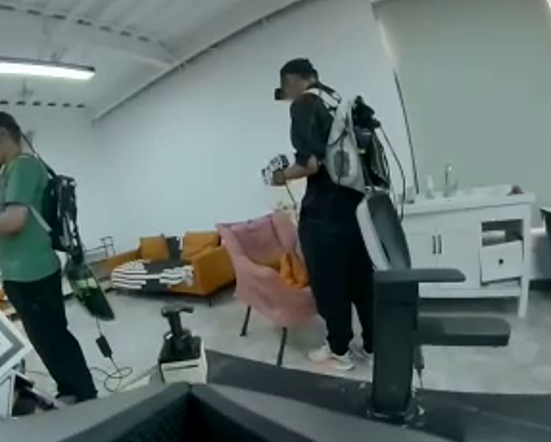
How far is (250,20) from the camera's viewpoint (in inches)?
107.44

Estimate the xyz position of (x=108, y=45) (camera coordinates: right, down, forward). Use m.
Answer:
(-1.619, -1.904, 2.420)

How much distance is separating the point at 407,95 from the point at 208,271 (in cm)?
261.3

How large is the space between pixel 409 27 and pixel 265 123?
171.1cm

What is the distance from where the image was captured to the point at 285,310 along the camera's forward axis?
180.1cm

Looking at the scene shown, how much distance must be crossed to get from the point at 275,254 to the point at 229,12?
2610mm

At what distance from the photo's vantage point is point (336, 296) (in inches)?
61.18

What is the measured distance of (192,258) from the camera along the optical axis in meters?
2.980

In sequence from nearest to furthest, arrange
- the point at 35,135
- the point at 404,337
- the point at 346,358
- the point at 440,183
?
the point at 404,337 < the point at 346,358 < the point at 440,183 < the point at 35,135

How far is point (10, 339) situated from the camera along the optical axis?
0.175 meters

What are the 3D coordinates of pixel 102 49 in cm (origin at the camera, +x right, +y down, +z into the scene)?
(-168.2, -186.7, 240.8)

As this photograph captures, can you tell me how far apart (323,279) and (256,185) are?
1952 millimetres

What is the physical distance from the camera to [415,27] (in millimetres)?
2447

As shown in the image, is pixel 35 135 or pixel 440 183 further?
pixel 35 135

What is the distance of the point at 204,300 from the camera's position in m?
3.084

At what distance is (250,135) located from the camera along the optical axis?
3.225 metres

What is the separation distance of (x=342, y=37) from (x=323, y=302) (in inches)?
98.76

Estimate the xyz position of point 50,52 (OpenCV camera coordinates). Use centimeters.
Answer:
(-224.3, -188.7, 221.2)

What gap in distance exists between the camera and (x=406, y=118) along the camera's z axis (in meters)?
2.636

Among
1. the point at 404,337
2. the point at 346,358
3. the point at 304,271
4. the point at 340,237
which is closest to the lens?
the point at 404,337

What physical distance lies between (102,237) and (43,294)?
3.761m

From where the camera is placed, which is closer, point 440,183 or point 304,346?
point 304,346

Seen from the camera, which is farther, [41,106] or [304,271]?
[41,106]
